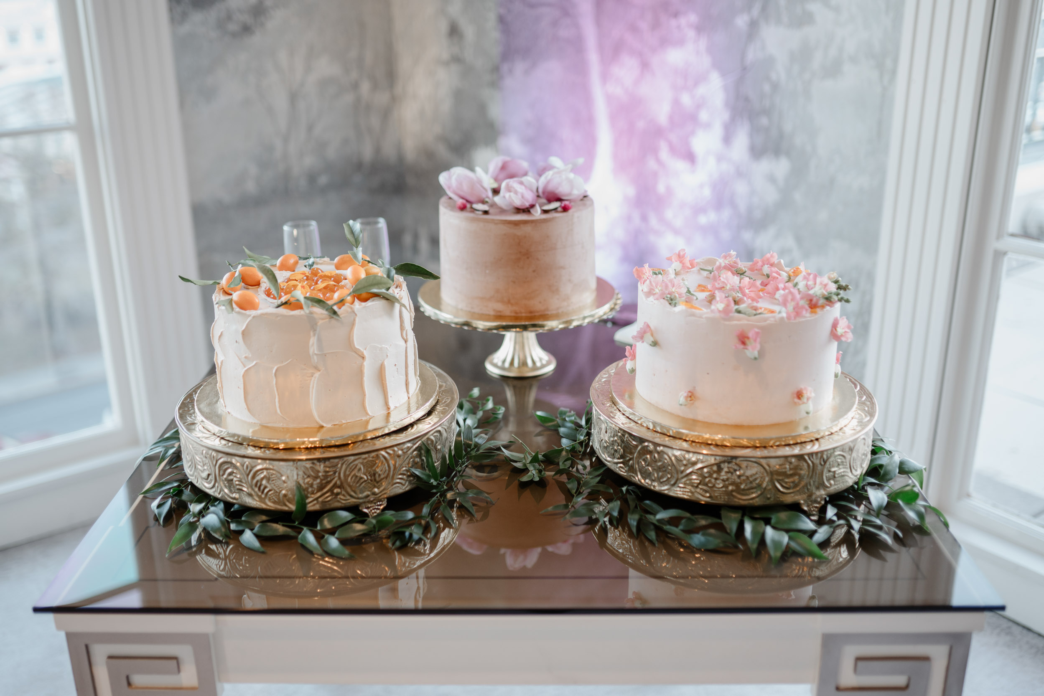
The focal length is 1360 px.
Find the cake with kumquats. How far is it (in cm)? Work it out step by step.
Position in the image: (313, 338)
Opposite edges: (215, 346), (411, 330)
Apparent span = sqrt((411 - 215)^2 + (346 - 330)^2) = 197 px
True span ≈ 24.9 cm
Depth = focal length * true span / apparent span = 1360 * 24.9 / 197 = 171.9 cm
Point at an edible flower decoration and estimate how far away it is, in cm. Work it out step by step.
Position in the image: (312, 281)
Opposite edges: (179, 277), (437, 277)
Apparent span = 437 - 179 = 258 px
True span ≈ 33.1 cm
Depth = focal length * true span / apparent span = 1360 * 33.1 / 258 = 174.5 cm
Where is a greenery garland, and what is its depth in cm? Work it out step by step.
Position in the image: (728, 524)
Opposite edges: (521, 480), (947, 524)
Apparent span = sqrt((947 - 521)^2 + (524 - 480)^2) = 428 px
True span ≈ 55.4 cm
Depth = focal length * true span / apparent span = 1360 * 55.4 / 428 = 176.0 cm
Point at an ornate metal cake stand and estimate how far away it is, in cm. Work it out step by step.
Position in the image: (733, 460)
Opposite edges: (595, 448), (864, 466)
Apparent span = sqrt((864 - 595)^2 + (466 - 448)^2) = 270 px
True span ≈ 33.6 cm
Depth = focal length * true span / apparent span = 1360 * 33.6 / 270 = 169.2 cm
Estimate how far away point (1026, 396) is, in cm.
231.8
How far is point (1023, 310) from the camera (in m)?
2.27
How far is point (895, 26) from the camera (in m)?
2.24
